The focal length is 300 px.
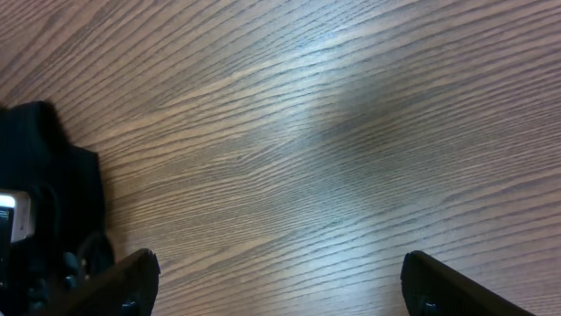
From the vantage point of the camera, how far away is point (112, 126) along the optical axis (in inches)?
12.19

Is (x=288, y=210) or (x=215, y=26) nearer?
(x=215, y=26)

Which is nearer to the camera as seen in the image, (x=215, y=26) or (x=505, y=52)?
(x=505, y=52)

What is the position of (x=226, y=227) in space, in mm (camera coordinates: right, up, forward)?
(-58, -75, 318)

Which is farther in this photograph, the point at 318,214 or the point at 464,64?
the point at 318,214

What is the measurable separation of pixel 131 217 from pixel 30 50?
0.204 meters

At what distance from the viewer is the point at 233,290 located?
0.343 metres

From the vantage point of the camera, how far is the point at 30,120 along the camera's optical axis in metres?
0.304

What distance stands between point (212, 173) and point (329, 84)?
146 mm

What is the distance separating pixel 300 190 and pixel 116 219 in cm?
22.6

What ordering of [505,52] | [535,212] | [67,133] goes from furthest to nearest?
1. [67,133]
2. [535,212]
3. [505,52]

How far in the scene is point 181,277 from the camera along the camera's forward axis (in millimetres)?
354

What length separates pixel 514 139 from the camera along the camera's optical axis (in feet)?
0.769

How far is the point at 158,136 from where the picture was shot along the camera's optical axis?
30.2cm

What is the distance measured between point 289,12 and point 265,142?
4.49 inches

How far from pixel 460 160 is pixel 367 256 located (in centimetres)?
12.4

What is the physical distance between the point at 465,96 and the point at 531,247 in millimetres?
149

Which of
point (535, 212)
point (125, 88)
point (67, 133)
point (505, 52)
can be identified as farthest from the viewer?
point (67, 133)

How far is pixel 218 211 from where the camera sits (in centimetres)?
31.4

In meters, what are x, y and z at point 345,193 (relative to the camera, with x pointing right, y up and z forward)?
(0.061, -0.033, 0.279)

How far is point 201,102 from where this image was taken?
281 millimetres

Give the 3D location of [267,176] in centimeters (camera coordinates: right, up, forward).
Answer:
(-1.2, -1.8, 29.0)

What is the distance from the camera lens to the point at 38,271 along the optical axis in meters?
0.262
